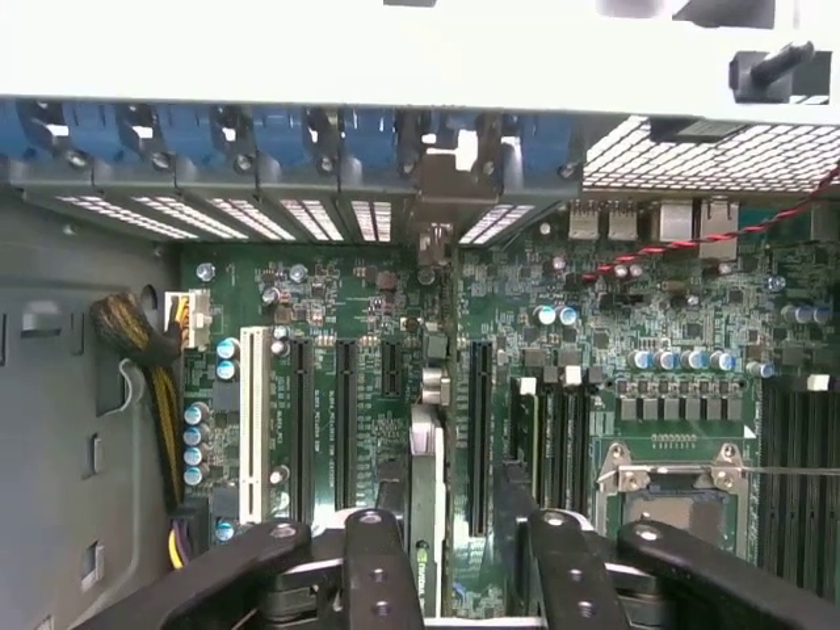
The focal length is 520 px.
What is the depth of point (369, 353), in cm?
23.8
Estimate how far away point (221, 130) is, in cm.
12.1
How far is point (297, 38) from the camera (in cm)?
8.7
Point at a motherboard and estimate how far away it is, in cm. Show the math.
Pixel: (620, 377)
Edge pixels: (184, 438), (819, 387)
Size in the image = sqrt((819 - 184)^2 + (438 - 387)^2) = 637 px
Actual size ≈ 28.6 cm
Distance from the camera = focal length * actual size / size in the image = 520 * 28.6 / 637 = 23.3 cm
